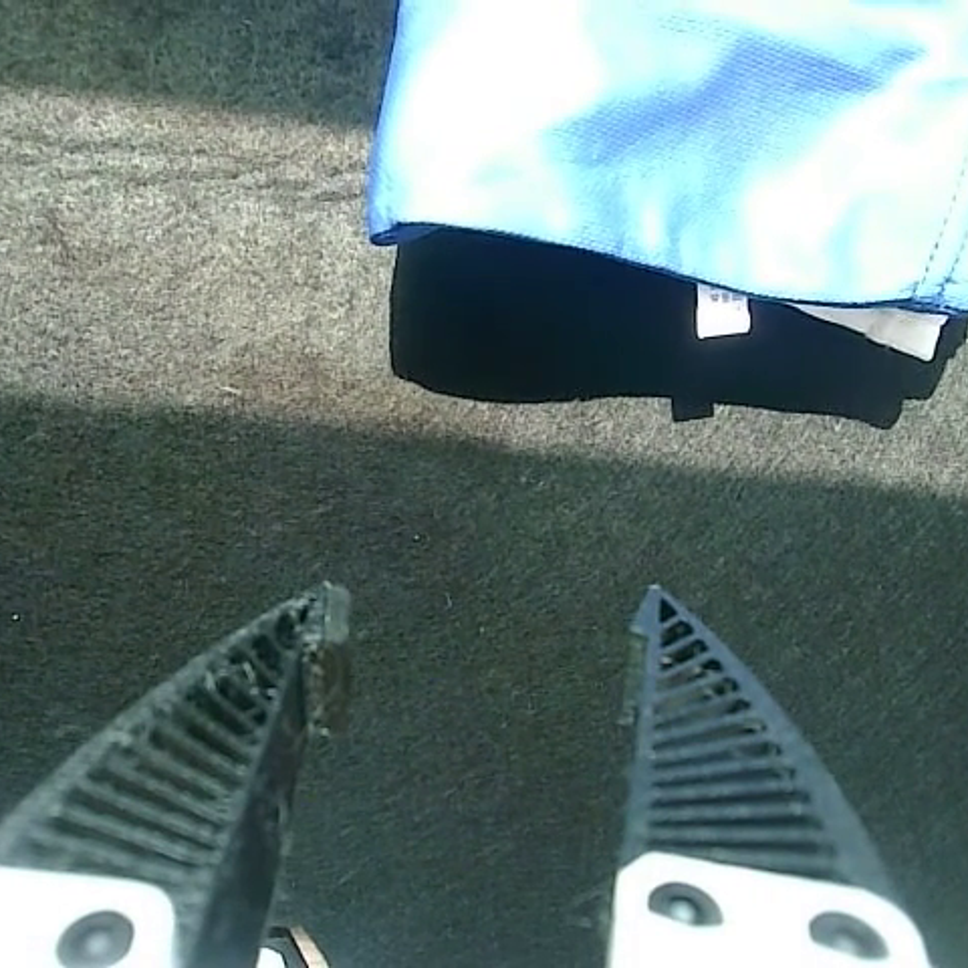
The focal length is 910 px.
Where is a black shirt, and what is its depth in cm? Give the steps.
Position in the image: (541, 333)
Opposite edges: (389, 302), (932, 392)
Apparent span = √((932 - 389)² + (392 - 302)²) = 550 px
Actual span ≈ 17.2 cm
Distance from the camera = focal length · actual span / apparent span = 910 · 17.2 / 550 = 28.5 cm
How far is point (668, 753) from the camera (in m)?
0.098
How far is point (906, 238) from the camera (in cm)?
22.8
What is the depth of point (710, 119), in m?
0.219
